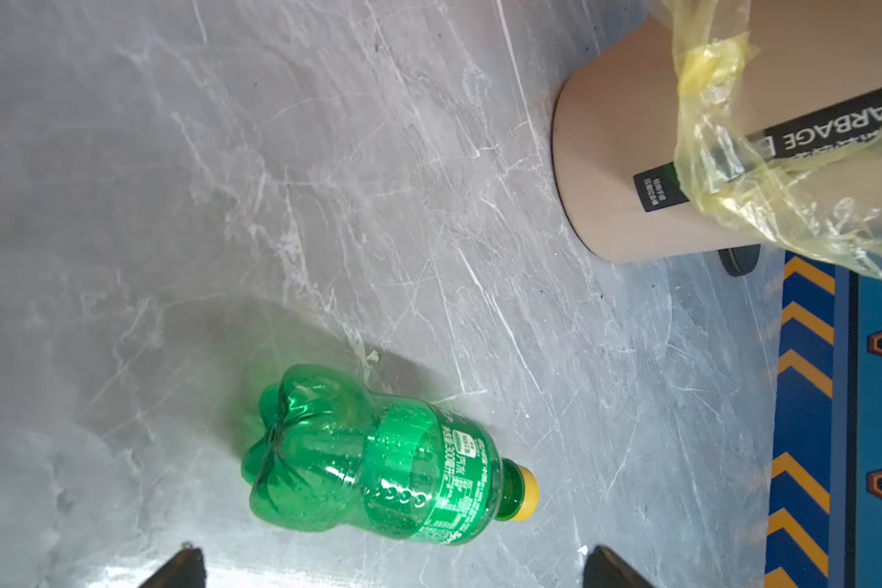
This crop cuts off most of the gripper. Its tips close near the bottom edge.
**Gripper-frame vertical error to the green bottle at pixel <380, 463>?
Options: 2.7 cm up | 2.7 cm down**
2.7 cm down

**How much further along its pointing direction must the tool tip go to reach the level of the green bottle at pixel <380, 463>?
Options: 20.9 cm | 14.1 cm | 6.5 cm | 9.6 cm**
6.5 cm

